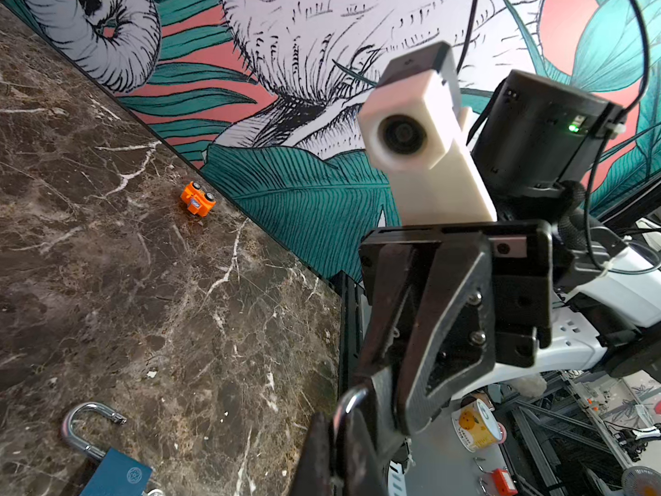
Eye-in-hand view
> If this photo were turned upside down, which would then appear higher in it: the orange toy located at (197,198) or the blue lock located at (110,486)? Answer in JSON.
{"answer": "the blue lock"}
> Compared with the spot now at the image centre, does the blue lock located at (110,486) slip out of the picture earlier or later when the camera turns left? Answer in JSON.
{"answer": "later"}
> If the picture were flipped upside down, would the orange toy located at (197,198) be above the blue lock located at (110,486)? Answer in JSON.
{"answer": "no"}
